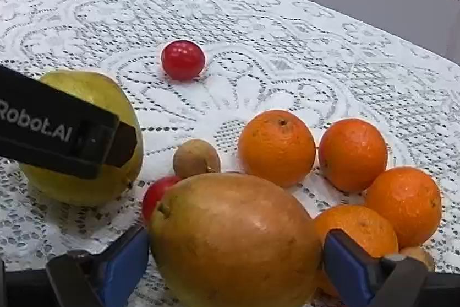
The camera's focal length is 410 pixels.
**Question:** Copying the photo's arrangement of the orange at (275, 146) and the cherry tomato at (184, 59) onto a shelf, which side would the orange at (275, 146) occupy, left or right?
**Answer:** right

**Question:** To swap the cherry tomato at (184, 59) and the orange at (275, 146), which way should someone at the camera slide the orange at (275, 146), left or right?
**Answer:** left

